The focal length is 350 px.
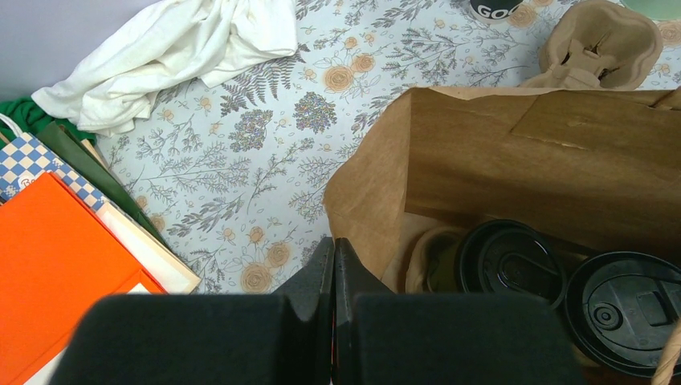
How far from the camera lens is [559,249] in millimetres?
306

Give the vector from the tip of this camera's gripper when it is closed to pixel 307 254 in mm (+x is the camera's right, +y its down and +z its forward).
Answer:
(-40, 54, 280)

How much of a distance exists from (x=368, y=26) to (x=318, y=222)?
11.34 inches

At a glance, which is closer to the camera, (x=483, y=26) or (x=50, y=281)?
(x=50, y=281)

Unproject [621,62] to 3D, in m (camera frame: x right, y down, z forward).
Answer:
(0.322, -0.153, 0.392)

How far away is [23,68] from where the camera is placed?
0.46 m

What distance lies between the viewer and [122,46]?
46.2 centimetres

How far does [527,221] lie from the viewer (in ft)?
0.94

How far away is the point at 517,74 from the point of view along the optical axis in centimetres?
44.9

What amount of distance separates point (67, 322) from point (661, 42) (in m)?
0.74

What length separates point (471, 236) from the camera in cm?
27.8

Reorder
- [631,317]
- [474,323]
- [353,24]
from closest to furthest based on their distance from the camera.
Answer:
[474,323] → [631,317] → [353,24]

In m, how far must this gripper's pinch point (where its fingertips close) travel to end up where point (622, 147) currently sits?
0.14

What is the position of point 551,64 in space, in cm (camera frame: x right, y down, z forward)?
(23.3, -14.7, 38.1)

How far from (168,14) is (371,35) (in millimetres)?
273

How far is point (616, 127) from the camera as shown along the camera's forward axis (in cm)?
14.7

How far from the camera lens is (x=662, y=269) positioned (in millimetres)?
242

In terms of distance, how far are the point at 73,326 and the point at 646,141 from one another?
0.55 metres

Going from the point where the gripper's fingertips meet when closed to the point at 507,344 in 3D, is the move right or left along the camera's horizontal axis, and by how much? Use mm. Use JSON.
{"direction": "right", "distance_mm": 17}

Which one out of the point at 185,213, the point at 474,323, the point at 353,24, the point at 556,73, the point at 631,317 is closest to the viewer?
the point at 474,323

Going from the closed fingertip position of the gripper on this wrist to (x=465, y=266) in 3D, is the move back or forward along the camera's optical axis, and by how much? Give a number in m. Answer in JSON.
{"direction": "forward", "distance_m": 0.126}

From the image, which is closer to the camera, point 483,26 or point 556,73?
point 556,73

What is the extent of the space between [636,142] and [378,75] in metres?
0.36

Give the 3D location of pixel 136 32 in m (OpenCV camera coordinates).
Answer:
(-0.277, -0.222, 0.461)

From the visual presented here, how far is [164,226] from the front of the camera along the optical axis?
1.503ft

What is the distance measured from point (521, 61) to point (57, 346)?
68.0 cm

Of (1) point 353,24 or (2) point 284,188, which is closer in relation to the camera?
(2) point 284,188
